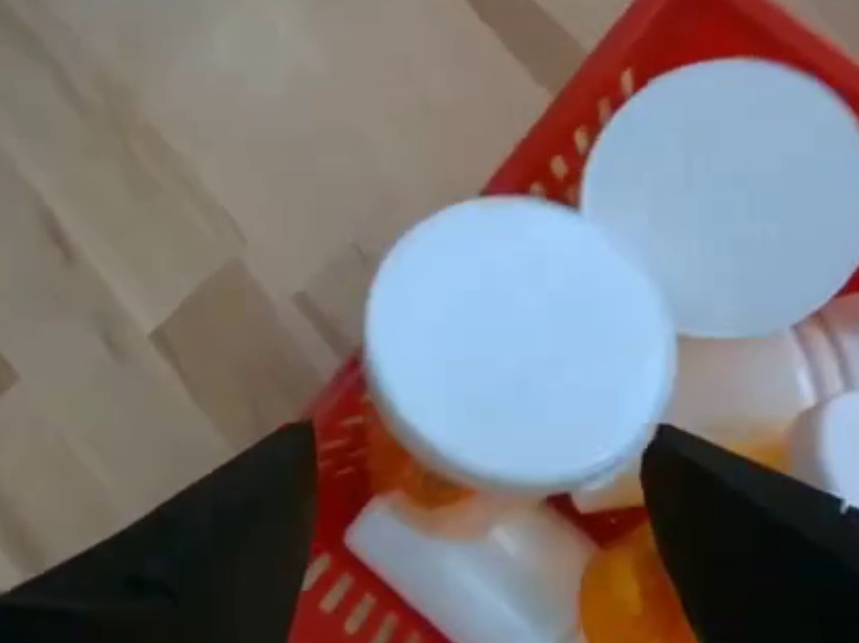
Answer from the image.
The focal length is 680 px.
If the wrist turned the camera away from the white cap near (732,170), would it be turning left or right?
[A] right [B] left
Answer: B
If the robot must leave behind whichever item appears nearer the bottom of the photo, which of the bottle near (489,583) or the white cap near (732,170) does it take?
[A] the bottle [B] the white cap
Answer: B
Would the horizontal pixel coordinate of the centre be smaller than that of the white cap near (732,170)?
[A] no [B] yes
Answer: B
